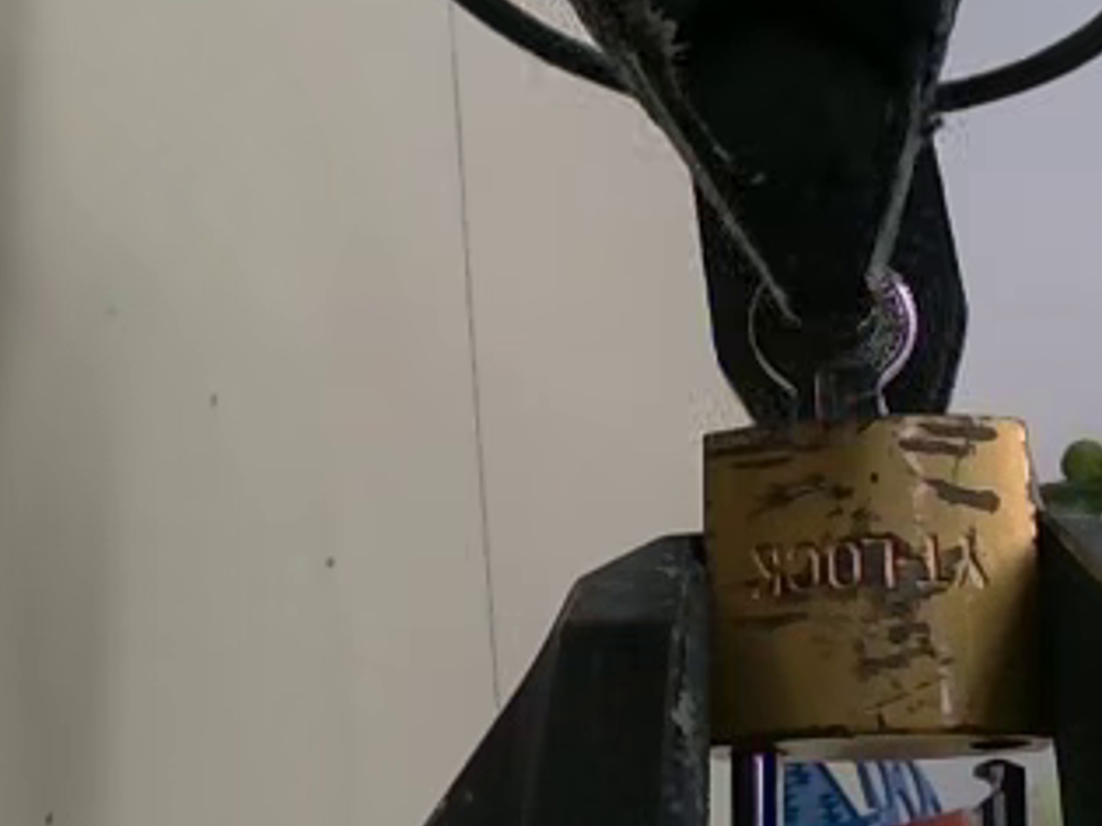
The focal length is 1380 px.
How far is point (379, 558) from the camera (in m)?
0.34
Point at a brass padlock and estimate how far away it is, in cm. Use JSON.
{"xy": [865, 575], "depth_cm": 9.3}
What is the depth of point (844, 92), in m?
0.09
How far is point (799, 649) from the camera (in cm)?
9.2
